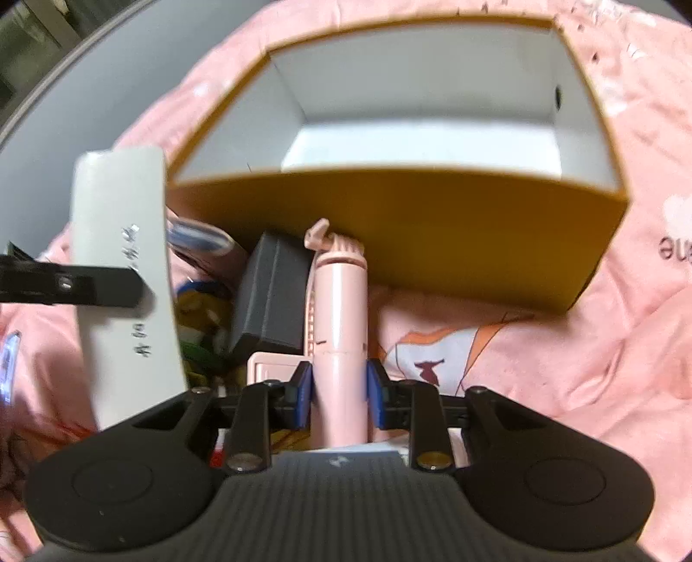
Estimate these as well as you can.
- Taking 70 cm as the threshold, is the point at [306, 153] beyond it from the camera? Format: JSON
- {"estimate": false}
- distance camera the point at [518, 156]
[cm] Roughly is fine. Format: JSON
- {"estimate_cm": 24}
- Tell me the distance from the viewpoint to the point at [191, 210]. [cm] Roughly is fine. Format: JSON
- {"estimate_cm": 22}
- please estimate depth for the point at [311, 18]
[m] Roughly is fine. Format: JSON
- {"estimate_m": 0.38}
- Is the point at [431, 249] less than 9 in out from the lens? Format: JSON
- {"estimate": true}
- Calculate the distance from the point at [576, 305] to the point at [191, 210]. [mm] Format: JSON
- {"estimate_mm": 277}
